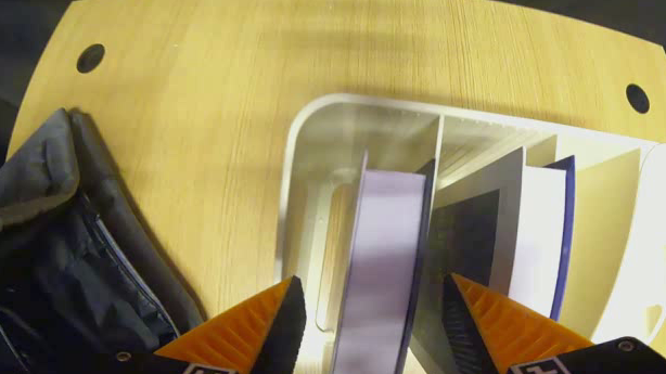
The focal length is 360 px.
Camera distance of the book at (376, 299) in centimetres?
14.6

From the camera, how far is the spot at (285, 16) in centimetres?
40.6

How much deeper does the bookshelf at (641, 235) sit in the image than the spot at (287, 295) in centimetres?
3.8

